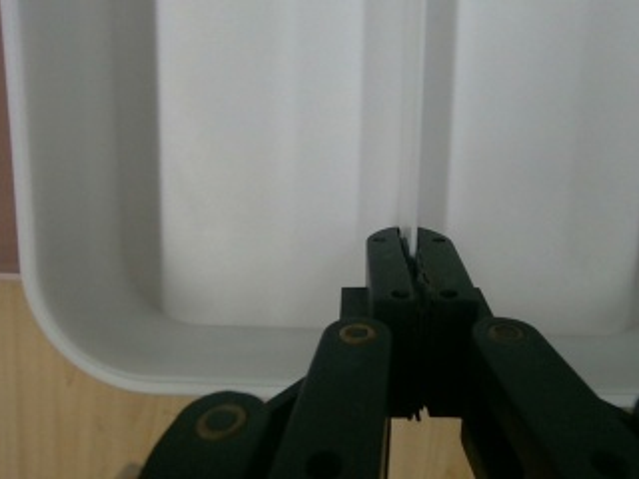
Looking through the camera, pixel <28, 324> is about 35.1 cm away.
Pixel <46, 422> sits 36.0 cm from the camera.
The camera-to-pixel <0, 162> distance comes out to 33.1 cm.
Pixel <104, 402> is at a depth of 34.5 cm.
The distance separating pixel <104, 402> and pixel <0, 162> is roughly 19.1 cm.
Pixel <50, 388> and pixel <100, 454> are 6.4 cm apart.
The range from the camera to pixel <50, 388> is 35.5 cm.
